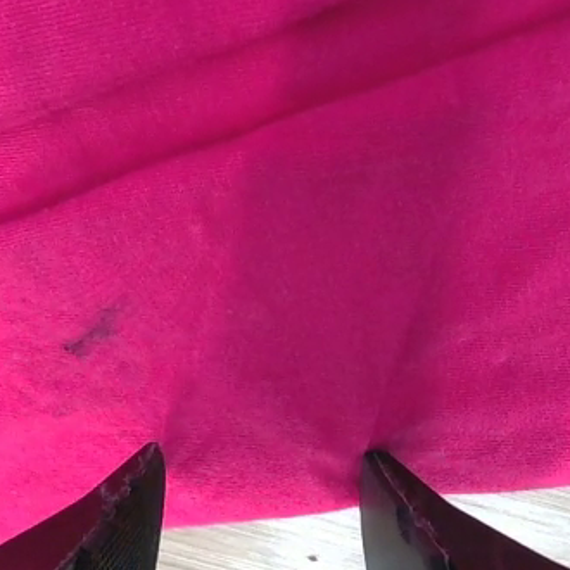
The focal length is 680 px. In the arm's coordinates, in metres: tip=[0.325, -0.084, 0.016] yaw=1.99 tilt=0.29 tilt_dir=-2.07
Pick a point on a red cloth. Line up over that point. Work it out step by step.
Red cloth: pixel (489, 223)
Going straight down, the gripper lands at: (268, 460)
Gap right in the picture ≈ 0.037 m
Gap up in the picture ≈ 0.058 m
Picture right, in the arm's axes = (cos(yaw), sin(yaw)) = (cos(1.99), sin(1.99)) = (-0.407, 0.913)
Picture up, in the arm's axes = (-sin(yaw), cos(yaw)) = (-0.913, -0.407)
Move = gap right · picture right + gap up · picture up = 0.037 · (-0.407, 0.913) + 0.058 · (-0.913, -0.407) = (-0.068, 0.010) m
Target = tip + move = (0.325, -0.084) + (-0.068, 0.010) = (0.257, -0.074) m
Length of the move = √((-0.068)² + 0.010²) = 0.069 m
Lined up before moving (within 0.02 m)? 0.069 ≥ 0.02, so no
